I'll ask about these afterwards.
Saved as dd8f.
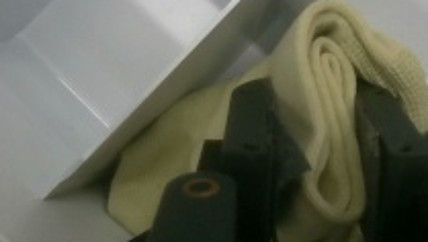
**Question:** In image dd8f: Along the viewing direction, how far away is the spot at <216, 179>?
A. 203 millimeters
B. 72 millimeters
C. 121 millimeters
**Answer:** B

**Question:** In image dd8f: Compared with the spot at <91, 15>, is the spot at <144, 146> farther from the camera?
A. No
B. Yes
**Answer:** A

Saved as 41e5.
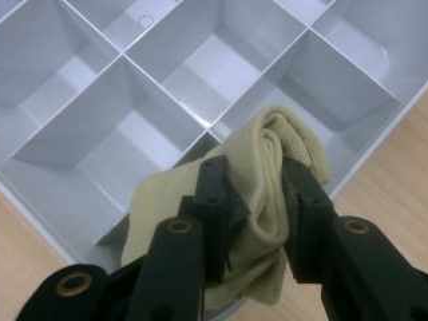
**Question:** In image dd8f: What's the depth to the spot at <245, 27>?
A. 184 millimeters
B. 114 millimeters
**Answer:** B

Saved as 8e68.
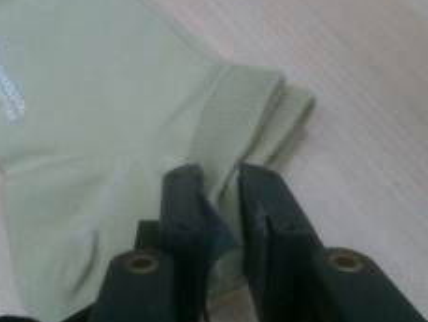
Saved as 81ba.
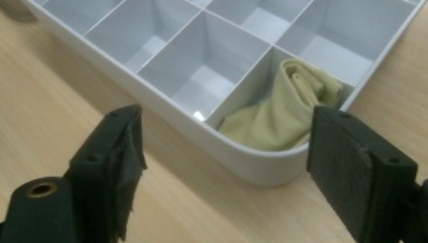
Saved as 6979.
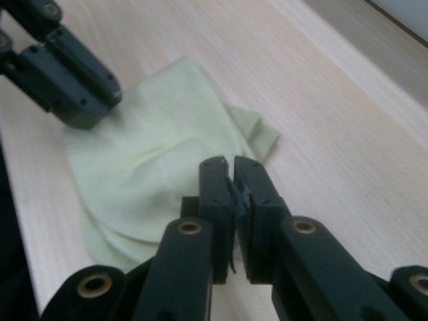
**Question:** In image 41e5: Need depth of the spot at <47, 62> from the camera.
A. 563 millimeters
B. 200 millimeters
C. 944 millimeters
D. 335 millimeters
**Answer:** B

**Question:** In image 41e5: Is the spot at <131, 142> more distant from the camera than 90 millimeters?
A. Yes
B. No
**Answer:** A

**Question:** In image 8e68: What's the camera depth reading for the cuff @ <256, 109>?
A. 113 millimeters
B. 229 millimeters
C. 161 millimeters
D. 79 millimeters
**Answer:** A

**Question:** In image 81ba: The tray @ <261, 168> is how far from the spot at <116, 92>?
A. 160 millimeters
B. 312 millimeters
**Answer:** A

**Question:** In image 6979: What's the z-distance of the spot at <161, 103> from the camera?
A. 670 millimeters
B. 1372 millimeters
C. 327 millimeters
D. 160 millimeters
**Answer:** D

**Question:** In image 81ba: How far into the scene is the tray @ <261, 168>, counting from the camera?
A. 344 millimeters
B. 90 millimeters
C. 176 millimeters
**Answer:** C

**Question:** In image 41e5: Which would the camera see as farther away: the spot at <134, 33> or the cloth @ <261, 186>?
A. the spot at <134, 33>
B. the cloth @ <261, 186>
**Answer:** A

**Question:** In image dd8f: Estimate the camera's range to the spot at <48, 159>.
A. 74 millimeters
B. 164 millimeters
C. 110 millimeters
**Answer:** C

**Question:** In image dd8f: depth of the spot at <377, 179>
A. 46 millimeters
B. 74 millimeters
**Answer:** B

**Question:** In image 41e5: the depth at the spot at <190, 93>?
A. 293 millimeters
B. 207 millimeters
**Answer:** B

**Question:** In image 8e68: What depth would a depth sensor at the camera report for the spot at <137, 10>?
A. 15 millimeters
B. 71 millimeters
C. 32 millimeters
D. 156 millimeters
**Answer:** D

